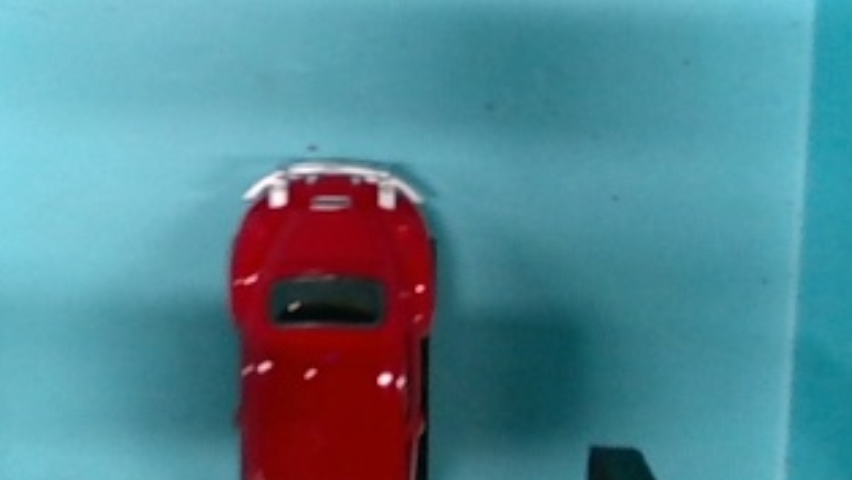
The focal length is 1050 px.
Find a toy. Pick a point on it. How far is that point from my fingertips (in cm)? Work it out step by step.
Where the fingertips would meet: at (287, 473), depth ≈ 16.4 cm
Toy: at (335, 248), depth ≈ 21.9 cm
Forward = object depth - fingertip depth = 21.9 - 16.4 = 5.5 cm
Right of the fingertips ≈ 0.6 cm
Down from the fingertips ≈ -2.7 cm
Straight-line distance = √(forward² + right² + down²) = √(5.5² + 0.6² + (-2.7)²) = 6.2 cm
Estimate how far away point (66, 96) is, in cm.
24.8
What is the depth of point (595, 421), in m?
0.26
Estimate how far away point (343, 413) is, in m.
0.22
